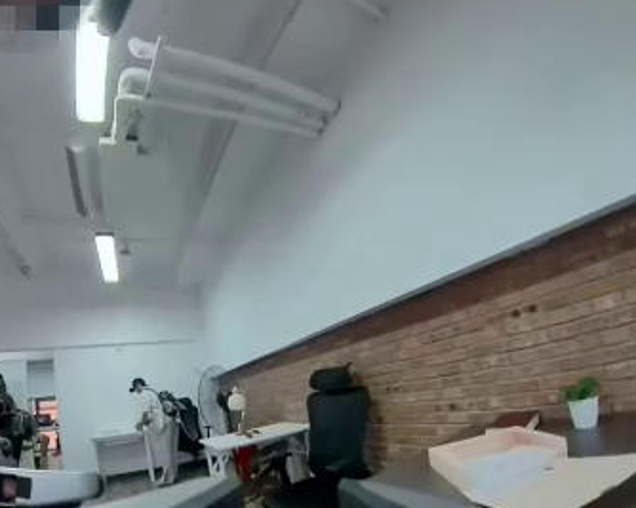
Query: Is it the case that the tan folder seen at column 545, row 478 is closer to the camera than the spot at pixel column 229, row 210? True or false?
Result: true
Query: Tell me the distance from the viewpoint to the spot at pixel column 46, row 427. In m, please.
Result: 2.699 meters
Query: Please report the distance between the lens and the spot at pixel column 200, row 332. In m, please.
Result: 4.433 meters
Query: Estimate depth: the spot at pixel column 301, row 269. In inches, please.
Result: 87.6 inches
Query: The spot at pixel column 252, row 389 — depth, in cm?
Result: 309.5 centimeters
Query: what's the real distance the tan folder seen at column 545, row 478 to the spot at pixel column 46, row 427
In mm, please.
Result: 5528 millimeters
